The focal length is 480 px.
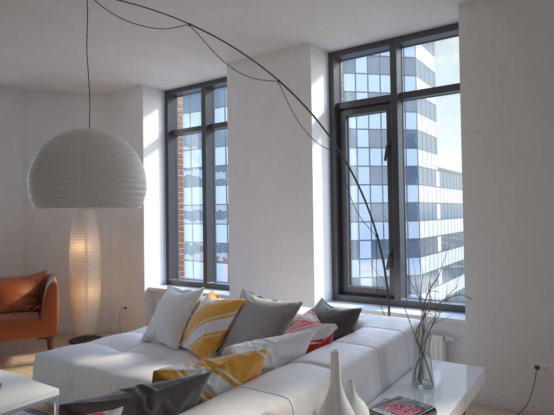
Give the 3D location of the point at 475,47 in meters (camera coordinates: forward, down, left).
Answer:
(3.57, -1.19, -1.48)

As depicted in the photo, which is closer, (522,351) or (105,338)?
(522,351)

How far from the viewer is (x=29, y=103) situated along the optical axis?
19.3 feet

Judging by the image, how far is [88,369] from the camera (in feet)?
10.6

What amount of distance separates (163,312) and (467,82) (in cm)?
291

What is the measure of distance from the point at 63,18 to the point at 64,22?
0.32 feet

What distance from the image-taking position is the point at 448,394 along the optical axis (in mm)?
2407

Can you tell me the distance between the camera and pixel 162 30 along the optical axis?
406 cm

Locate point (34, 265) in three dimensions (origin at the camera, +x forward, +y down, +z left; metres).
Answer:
(5.84, 0.70, 2.96)

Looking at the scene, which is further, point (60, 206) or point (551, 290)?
point (551, 290)

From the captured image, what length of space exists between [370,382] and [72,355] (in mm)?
2251

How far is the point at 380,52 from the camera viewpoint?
449 centimetres

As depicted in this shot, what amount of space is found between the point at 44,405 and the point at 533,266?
3.73 meters

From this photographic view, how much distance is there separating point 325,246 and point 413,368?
2068 mm

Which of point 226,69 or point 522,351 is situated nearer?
point 522,351

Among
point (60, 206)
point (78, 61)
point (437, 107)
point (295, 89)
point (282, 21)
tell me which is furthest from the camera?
point (78, 61)

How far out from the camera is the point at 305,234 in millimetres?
4391

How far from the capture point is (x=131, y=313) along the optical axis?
5756 mm

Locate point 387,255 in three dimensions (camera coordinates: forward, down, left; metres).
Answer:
(4.43, 0.45, -1.02)

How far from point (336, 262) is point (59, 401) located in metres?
2.56

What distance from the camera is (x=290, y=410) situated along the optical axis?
5.84ft

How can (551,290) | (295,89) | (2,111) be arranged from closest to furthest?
1. (551,290)
2. (295,89)
3. (2,111)

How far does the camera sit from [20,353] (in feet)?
16.7
